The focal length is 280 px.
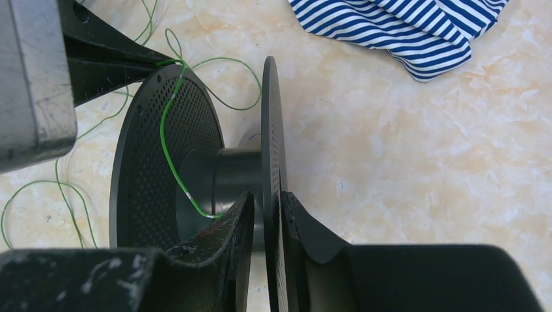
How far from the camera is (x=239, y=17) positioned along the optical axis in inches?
13.15

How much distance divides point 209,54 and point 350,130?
0.611 feet

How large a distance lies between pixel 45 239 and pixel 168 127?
278 mm

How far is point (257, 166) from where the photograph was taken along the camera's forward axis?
0.178m

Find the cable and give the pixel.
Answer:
[163, 137]

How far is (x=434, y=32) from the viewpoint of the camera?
274mm

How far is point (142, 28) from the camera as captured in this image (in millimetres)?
342

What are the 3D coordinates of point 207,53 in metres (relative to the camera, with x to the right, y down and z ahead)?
(-0.081, -0.123, 0.332)

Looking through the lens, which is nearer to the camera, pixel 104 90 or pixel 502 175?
pixel 104 90

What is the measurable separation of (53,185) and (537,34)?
57.5cm

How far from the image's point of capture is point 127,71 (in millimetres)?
144

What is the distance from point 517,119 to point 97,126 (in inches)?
18.56

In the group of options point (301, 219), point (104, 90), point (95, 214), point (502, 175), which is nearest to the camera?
point (301, 219)

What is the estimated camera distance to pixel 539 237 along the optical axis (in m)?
0.283

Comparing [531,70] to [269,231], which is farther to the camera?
[531,70]

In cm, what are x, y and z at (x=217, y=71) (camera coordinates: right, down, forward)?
(-6.8, -10.1, 32.8)

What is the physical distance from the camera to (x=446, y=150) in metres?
0.299

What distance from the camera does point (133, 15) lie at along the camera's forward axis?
0.345m
